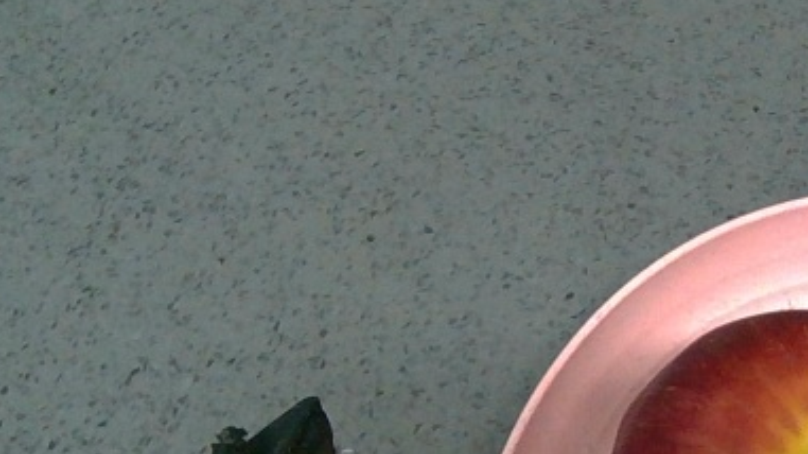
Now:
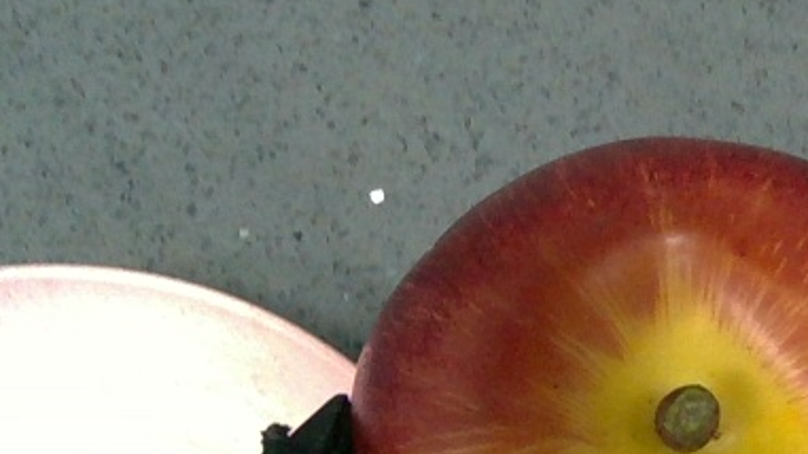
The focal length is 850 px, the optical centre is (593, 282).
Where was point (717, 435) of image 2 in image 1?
moved
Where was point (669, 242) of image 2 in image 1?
moved
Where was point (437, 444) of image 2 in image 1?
moved
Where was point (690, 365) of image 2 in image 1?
moved
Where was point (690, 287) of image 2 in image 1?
moved
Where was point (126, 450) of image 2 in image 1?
out of view
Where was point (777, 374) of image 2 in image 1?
moved
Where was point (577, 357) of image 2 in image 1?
moved
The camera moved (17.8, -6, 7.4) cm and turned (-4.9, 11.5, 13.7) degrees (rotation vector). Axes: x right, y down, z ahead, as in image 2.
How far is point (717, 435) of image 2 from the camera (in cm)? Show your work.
In image 1: it moved, so can't triangulate
Depth ≈ 8.0 cm
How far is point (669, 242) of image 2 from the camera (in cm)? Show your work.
In image 1: it moved, so can't triangulate
Depth ≈ 8.5 cm
